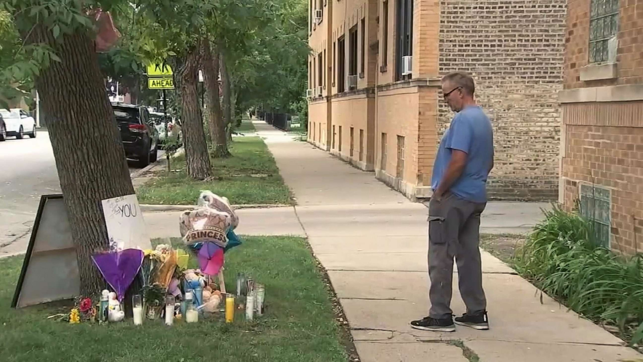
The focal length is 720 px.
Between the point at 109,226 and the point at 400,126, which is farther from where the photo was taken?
the point at 400,126

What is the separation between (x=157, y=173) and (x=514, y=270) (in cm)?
1303

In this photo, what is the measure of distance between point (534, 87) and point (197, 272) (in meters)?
9.07

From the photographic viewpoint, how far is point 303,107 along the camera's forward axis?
55125mm

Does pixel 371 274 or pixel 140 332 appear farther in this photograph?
pixel 371 274

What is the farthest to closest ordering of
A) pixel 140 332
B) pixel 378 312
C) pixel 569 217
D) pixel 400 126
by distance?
pixel 400 126 > pixel 569 217 > pixel 378 312 > pixel 140 332

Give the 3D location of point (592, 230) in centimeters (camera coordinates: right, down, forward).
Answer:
(260, 47, 691)

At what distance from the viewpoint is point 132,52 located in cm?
707

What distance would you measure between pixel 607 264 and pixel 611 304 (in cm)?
43

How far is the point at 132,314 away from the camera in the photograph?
537cm

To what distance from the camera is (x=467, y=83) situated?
17.1 feet

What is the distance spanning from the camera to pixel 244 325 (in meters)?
5.22

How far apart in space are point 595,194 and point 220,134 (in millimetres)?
17033

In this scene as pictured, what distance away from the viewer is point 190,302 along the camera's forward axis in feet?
17.6

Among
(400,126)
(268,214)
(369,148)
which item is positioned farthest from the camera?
(369,148)

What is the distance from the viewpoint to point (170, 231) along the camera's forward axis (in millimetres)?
10133

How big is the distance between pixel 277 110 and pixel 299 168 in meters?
52.9

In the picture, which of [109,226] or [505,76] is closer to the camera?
[109,226]

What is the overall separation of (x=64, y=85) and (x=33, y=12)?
115 centimetres

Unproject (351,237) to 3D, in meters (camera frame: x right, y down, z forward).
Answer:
(0.40, 0.75, 9.65)

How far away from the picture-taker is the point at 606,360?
469 cm

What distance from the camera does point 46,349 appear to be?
4.56 m

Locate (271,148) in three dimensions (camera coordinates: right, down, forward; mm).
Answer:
(-2227, -1437, 32000)
